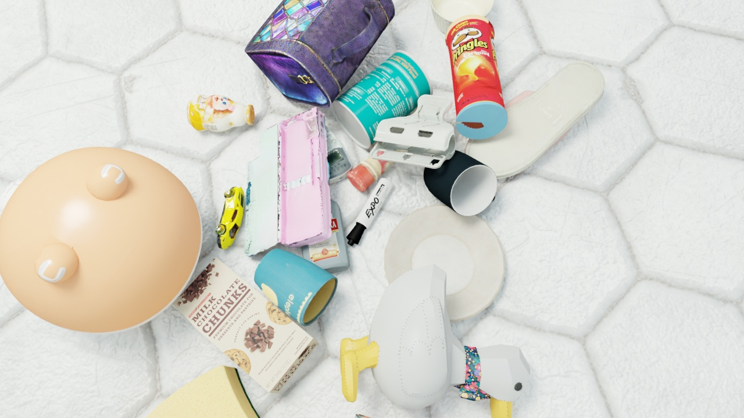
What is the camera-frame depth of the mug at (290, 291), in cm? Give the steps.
Edges: (258, 264), (327, 306)
Physical span parallel to the image plane ≈ 12.0 cm
Span in pixels = √((327 - 258)² + (306 - 264)²) = 81 px
Focal length ≈ 530 px
Depth = focal length · physical span / span in pixels = 530 · 12.0 / 81 = 78.5 cm
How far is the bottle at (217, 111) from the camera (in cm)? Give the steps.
Edges: (187, 113), (254, 113)
Physical span parallel to the image plane ≈ 11.6 cm
Span in pixels = 254 - 187 = 67 px
Depth = focal length · physical span / span in pixels = 530 · 11.6 / 67 = 91.8 cm
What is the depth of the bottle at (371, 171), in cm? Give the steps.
Edges: (357, 190), (388, 161)
Physical span parallel to the image plane ≈ 7.0 cm
Span in pixels = √((388 - 357)² + (190 - 161)²) = 42 px
Depth = focal length · physical span / span in pixels = 530 · 7.0 / 42 = 88.3 cm
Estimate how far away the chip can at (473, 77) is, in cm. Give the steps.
Edges: (469, 16), (484, 139)
Physical span parallel to the image plane ≈ 20.8 cm
Span in pixels = √((484 - 469)² + (139 - 16)²) = 124 px
Depth = focal length · physical span / span in pixels = 530 · 20.8 / 124 = 88.9 cm
